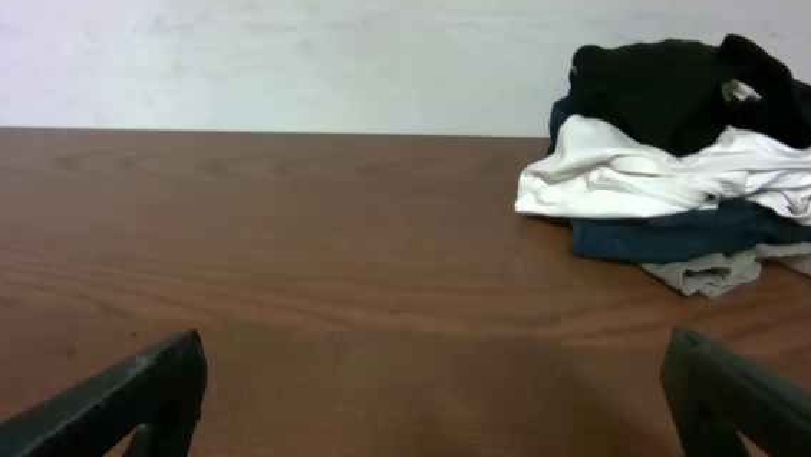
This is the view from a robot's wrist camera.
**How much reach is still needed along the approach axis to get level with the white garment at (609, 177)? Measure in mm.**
285

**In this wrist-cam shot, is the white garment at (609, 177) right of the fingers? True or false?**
True

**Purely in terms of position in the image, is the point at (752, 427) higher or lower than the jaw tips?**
Lower

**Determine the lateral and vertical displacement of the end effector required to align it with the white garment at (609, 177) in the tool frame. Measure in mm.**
145 to the right, 74 down

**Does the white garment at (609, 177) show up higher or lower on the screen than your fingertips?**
Higher

